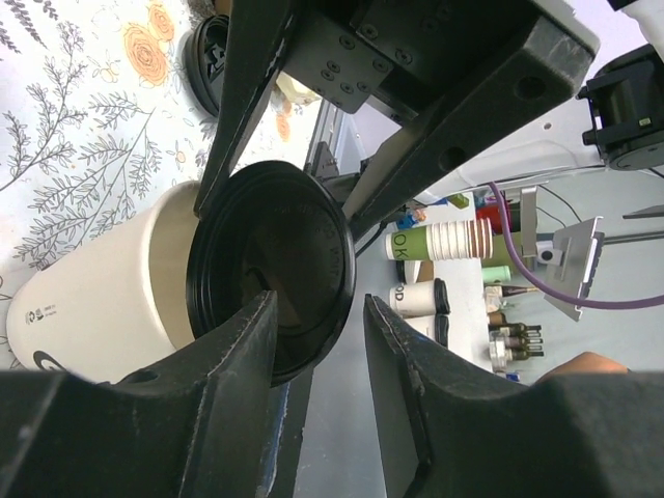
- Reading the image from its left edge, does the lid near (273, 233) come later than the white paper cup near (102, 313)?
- yes
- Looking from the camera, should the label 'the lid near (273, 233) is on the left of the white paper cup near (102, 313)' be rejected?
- yes
